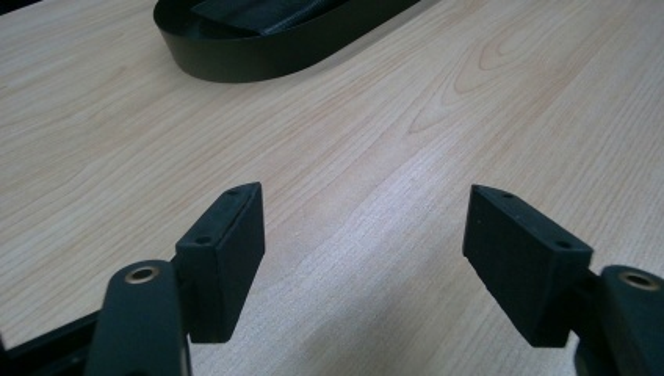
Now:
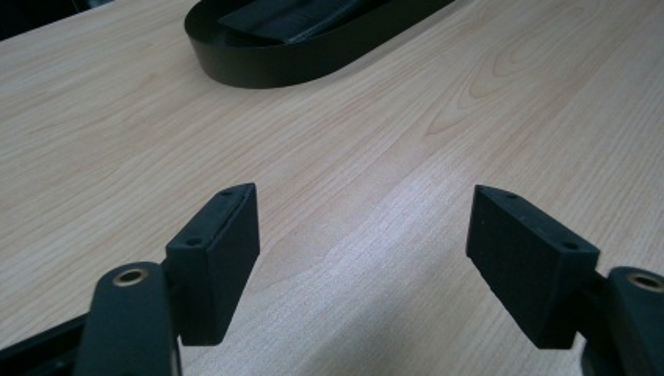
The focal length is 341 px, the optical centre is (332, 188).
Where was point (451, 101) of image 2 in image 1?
[435, 96]
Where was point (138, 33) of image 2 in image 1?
[109, 22]
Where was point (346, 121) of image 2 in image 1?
[325, 118]
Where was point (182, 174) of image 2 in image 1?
[149, 177]
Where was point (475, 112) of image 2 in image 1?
[459, 108]
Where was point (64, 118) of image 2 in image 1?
[26, 115]
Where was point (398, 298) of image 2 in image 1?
[373, 313]
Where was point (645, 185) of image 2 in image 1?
[633, 188]
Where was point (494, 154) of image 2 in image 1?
[477, 154]
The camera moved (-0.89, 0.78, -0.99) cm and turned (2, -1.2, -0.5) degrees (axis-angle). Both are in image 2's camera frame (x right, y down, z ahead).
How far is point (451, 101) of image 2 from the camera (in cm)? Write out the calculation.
In image 1: (435, 96)
Lens distortion: small
Corrected for the turn = (435, 96) rotated by (-2, 1.2, 0.5) degrees = (443, 109)
Shift in x = 443 − 451 = -8 px, too small to triangulate
Estimated depth ≈ 21.4 cm
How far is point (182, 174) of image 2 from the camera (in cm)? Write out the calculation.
In image 1: (149, 177)
Lens distortion: small
Corrected for the turn = (149, 177) rotated by (-2, 1.2, 0.5) degrees = (158, 187)
Shift in x = 158 − 182 = -24 px
Pixels from centre = 158 − 332 = -174 px
Depth = (focal length × move right − pixels from centre × move ahead) ÷ shift = (341 × (-0.89) − (-174) × (-0.99)) ÷ (-24) = (-303.49 − 172.26) ÷ (-24) = -475.75 ÷ (-24) = 19.8 cm
